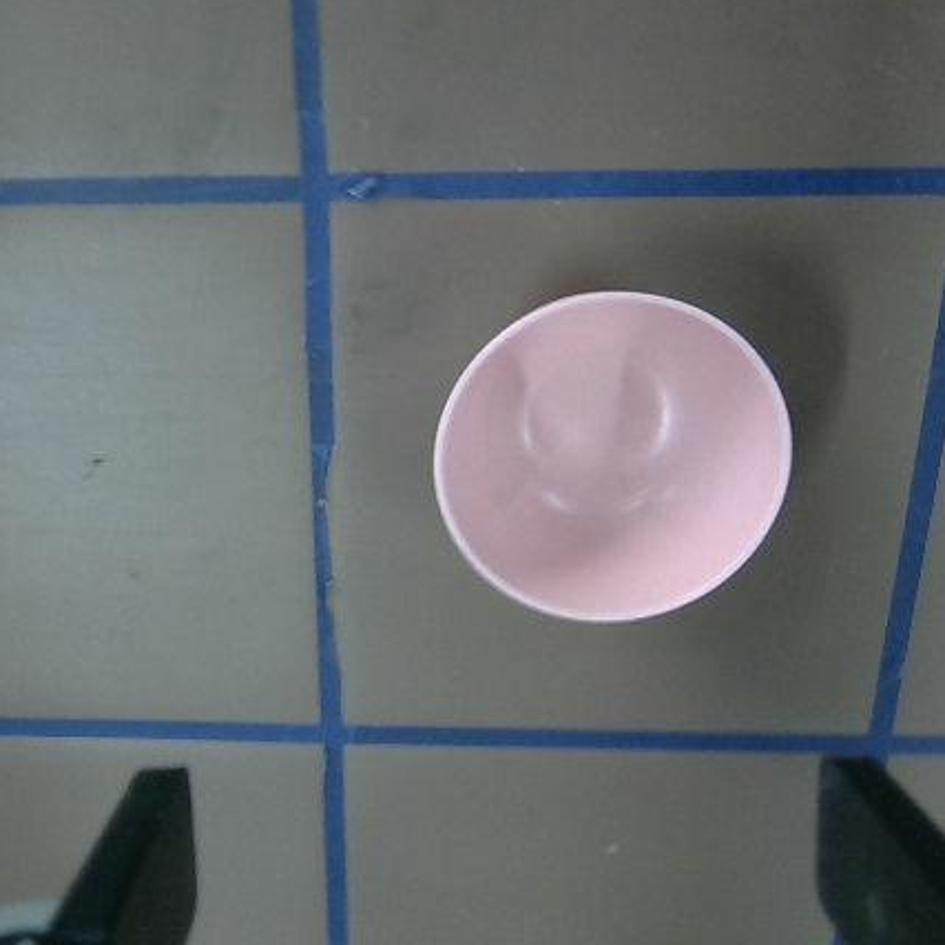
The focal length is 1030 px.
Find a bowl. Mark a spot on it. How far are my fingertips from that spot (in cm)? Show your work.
Where the fingertips would meet: pixel (499, 787), depth ≈ 16.0 cm
Bowl: pixel (611, 448), depth ≈ 39.6 cm
Forward = object depth - fingertip depth = 39.6 - 16.0 = 23.6 cm
Right of the fingertips ≈ 6.1 cm
Down from the fingertips ≈ -4.6 cm
Straight-line distance = sqrt(forward^2 + right^2 + down^2) = sqrt(23.6^2 + 6.1^2 + (-4.6)^2) = 24.8 cm
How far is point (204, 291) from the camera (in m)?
0.388
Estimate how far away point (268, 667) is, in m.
0.441
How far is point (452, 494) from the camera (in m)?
0.356
